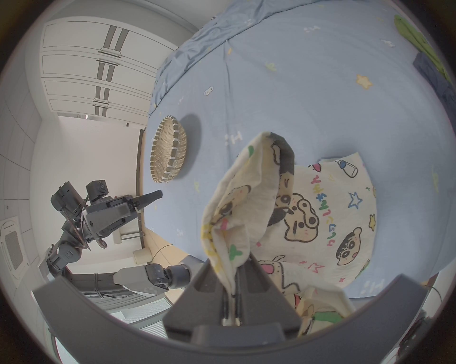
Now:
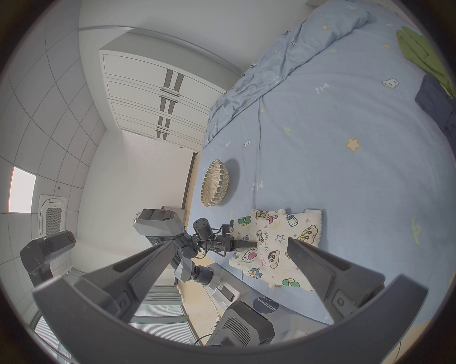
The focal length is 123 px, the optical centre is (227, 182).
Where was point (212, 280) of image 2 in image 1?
[191, 279]
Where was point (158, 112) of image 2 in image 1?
[94, 81]
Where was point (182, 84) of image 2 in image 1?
[125, 42]
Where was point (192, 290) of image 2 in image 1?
hidden
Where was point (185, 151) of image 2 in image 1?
[131, 129]
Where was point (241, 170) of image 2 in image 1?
[203, 124]
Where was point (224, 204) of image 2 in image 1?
[184, 175]
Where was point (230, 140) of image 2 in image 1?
[184, 94]
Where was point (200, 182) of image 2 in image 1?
[149, 157]
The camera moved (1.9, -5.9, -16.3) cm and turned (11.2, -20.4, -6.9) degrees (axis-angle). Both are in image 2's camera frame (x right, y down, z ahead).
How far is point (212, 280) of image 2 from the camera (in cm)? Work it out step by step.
In image 1: (191, 279)
Lens distortion: too large to triangulate
Depth ≈ 47.0 cm
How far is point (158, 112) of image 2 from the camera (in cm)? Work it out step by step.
In image 1: (94, 81)
Lens distortion: too large to triangulate
Depth ≈ 145.1 cm
